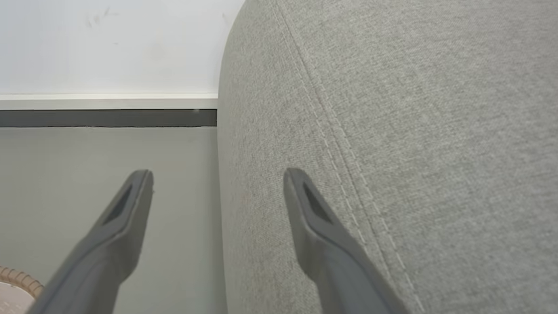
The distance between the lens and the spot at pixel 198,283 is 16.1 inches.
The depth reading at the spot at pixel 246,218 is 7.2 inches.
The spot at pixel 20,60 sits 18.2 inches from the camera.
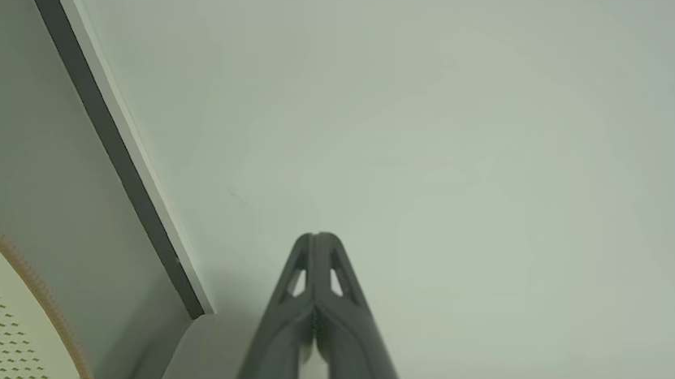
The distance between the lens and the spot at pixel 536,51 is 22.9 inches.
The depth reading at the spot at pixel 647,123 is 24.5 inches.
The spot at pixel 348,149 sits 25.9 inches from the camera.
